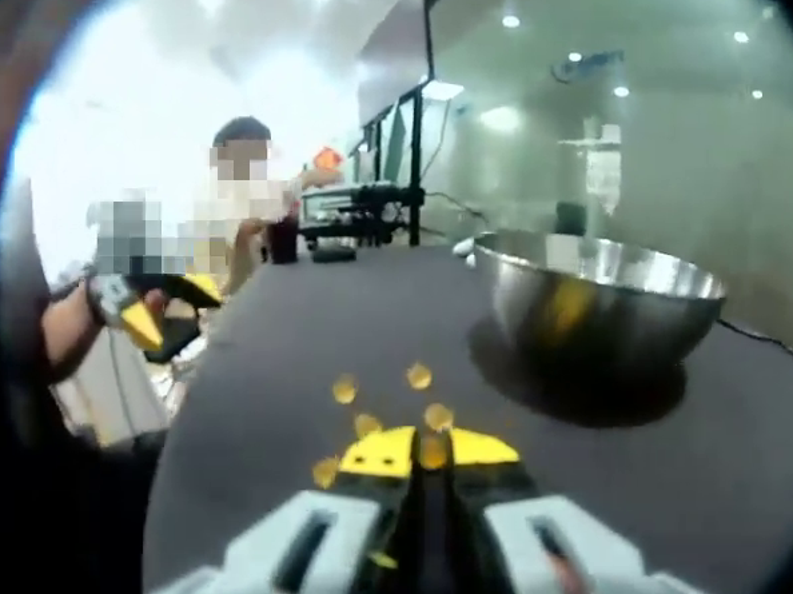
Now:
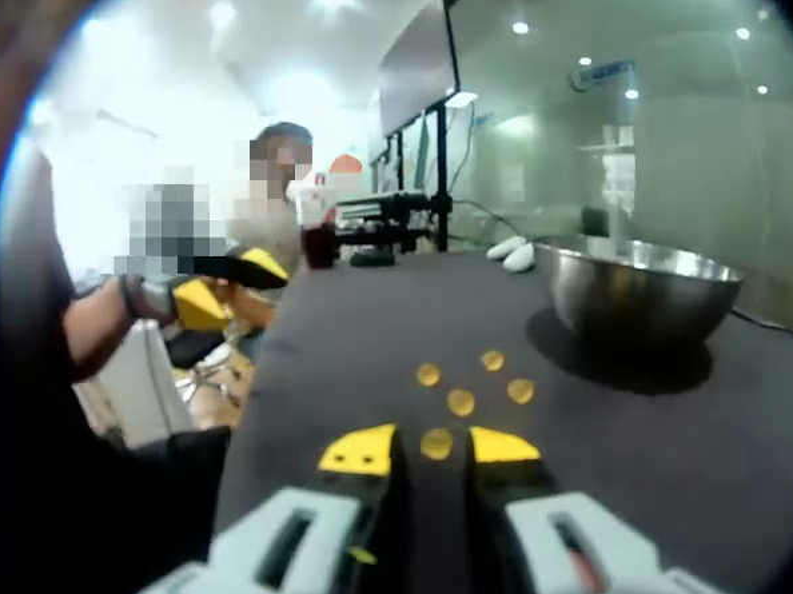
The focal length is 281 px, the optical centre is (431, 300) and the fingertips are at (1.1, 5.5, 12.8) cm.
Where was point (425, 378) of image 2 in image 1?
[340, 394]
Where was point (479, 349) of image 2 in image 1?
[408, 361]
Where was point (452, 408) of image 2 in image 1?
[358, 433]
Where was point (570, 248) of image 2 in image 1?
[517, 254]
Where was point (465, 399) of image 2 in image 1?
[372, 425]
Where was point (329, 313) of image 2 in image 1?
[273, 313]
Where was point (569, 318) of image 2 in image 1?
[511, 333]
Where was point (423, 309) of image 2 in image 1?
[366, 311]
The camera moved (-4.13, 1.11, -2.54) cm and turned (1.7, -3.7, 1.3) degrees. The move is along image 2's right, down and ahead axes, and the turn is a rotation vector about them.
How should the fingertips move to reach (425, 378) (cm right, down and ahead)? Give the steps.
Same point in image 1: (340, 394)
Lens distortion: too large to triangulate
Estimated depth ≈ 19.3 cm
Right of the camera ≈ -0.5 cm
Down from the camera ≈ 5.5 cm
Offset = (right, down, depth) - fingertips = (-0.5, 5.5, 19.3) - (1.1, 5.5, 12.8) = (-1.6, 0.0, 6.5) cm
Between the fingers? no
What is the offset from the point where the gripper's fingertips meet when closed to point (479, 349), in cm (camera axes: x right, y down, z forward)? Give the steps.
Same point in image 1: (408, 361)
Lens distortion: small
Corrected for the turn = (408, 361) rotated by (-1.7, 3.7, -1.3) degrees = (428, 370)
Disparity in x = 428 - 479 = -51 px
Pixels from centre = 428 - 431 = -3 px
Depth = (focal length · move right - pixels from centre · move ahead) / disparity = (281 · (-4.13) - (-3) · (-2.54)) / (-51) = (-1160.53 - 7.62) / (-51) = -1168.15 / (-51) = 22.9 cm
Right of the camera = (x - centre x) · depth / focal length = (479 - 431) · 22.9 / 281 = 3.9 cm
Down from the camera = (y - centre y) · depth / focal length = (349 - 300) · 22.9 / 281 = 4.0 cm
Offset = (right, down, depth) - fingertips = (3.9, 4.0, 22.9) - (1.1, 5.5, 12.8) = (2.8, -1.5, 10.1) cm
Between the fingers? no
